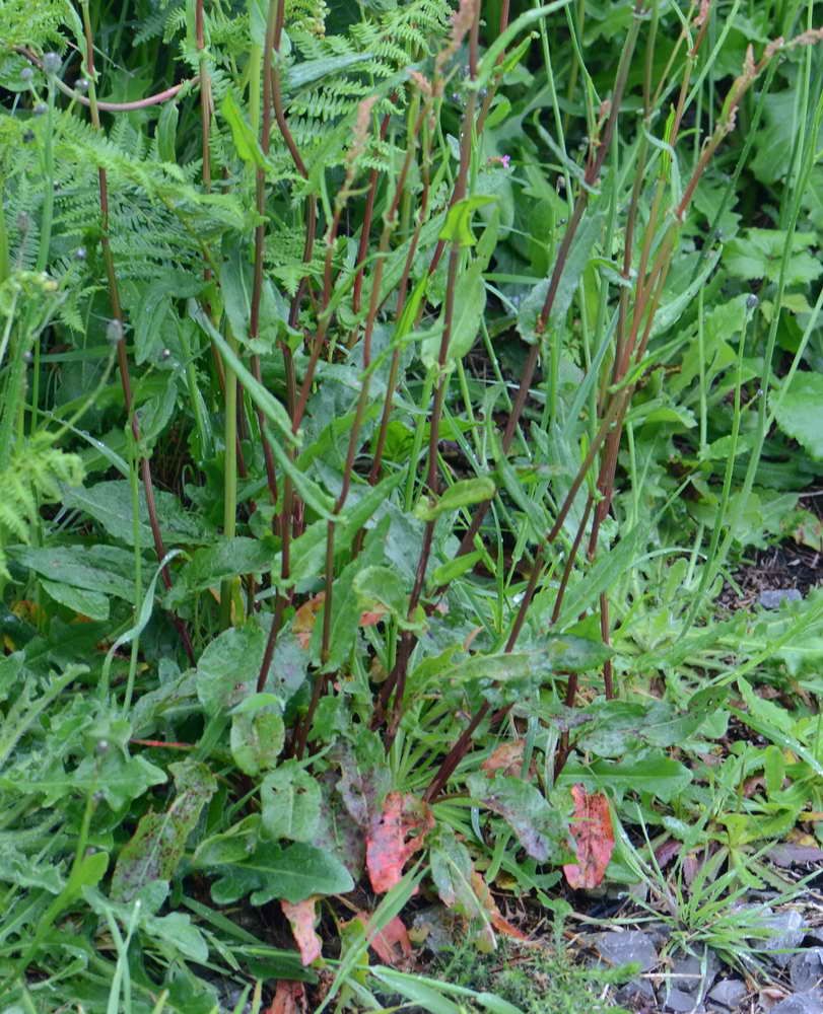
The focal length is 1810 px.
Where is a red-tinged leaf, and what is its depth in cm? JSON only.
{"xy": [590, 839], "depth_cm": 108.6}
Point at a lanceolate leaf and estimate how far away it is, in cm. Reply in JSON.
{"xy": [163, 833], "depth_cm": 99.4}
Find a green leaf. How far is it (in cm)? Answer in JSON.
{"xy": [533, 660], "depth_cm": 99.1}
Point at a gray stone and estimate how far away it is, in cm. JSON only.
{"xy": [626, 948], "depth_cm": 107.8}
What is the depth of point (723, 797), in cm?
115.2
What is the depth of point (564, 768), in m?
1.112
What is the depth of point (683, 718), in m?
1.095
